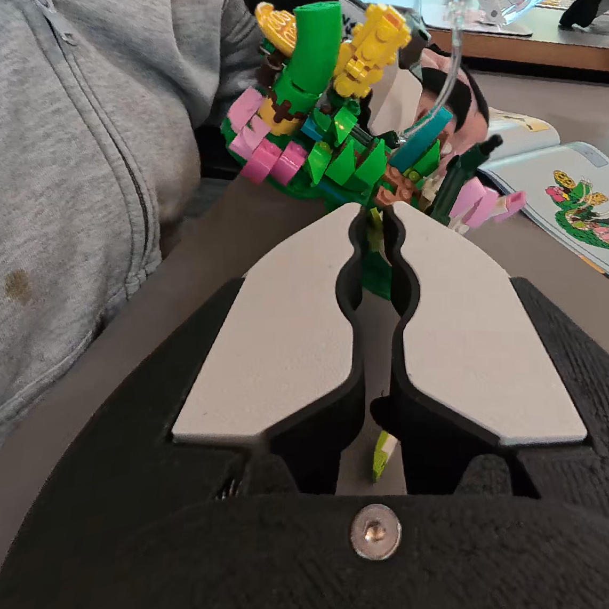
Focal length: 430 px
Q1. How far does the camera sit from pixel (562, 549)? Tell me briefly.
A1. The camera sees pixel (562, 549) at a depth of 4.9 centimetres.

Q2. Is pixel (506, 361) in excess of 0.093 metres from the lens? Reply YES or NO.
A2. NO

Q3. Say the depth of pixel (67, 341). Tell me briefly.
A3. Relative to the camera, pixel (67, 341) sits at a depth of 22.7 centimetres.

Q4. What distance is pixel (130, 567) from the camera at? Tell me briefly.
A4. Pixel (130, 567) sits 5.7 centimetres from the camera.

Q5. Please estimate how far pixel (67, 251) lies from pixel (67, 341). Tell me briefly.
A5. As the crow flies, pixel (67, 251) to pixel (67, 341) is 4.3 centimetres.

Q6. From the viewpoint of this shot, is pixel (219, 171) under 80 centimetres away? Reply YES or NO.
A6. YES

